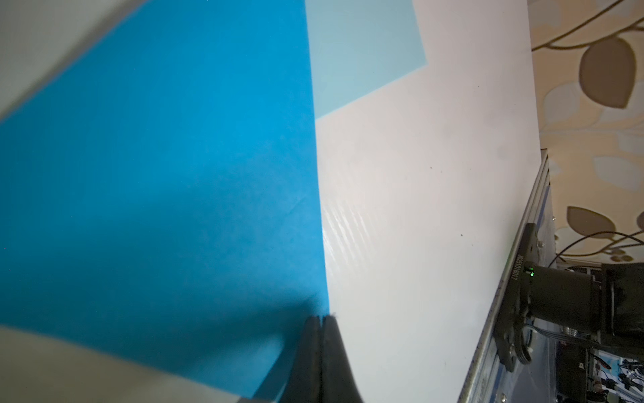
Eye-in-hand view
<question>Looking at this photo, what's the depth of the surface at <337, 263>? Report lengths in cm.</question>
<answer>It's 10.9 centimetres away.</answer>
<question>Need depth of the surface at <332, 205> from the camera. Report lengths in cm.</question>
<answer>10.5 centimetres.</answer>
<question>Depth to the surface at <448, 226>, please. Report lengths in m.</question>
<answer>Close to 0.180 metres.</answer>
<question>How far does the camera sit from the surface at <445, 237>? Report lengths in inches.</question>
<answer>Close to 7.0 inches.</answer>
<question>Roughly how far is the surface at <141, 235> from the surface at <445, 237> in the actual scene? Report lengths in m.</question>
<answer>I get 0.188 metres.</answer>
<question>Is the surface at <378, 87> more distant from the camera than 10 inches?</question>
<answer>no</answer>
